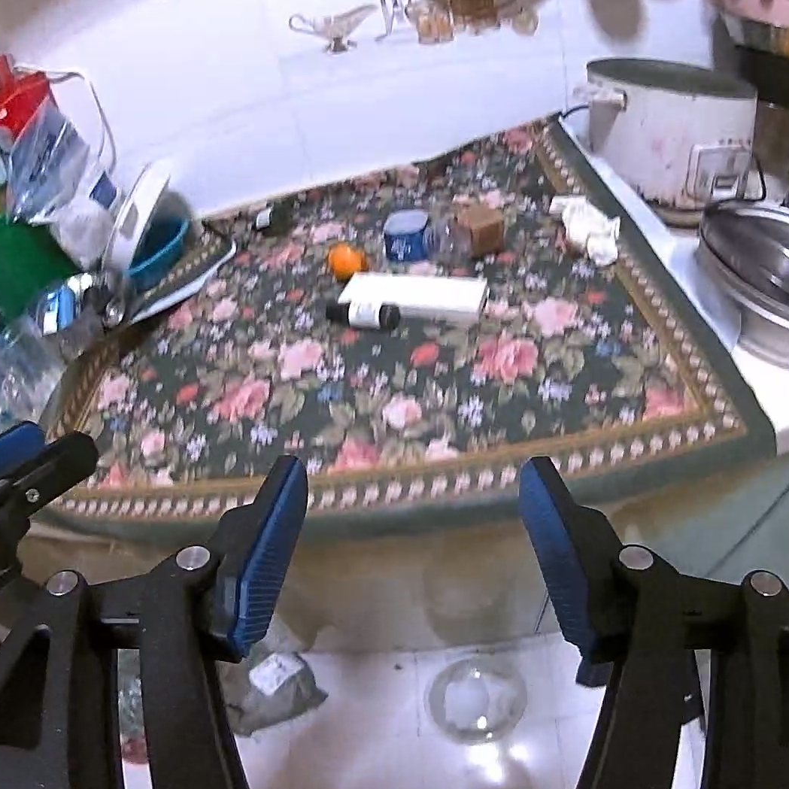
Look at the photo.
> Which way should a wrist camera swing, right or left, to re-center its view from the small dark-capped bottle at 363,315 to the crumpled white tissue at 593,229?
Right.
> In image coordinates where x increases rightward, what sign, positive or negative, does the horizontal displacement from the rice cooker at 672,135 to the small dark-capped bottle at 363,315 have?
Negative.
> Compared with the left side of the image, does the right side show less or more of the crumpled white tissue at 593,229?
More.
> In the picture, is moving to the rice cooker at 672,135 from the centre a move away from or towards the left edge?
Away from.
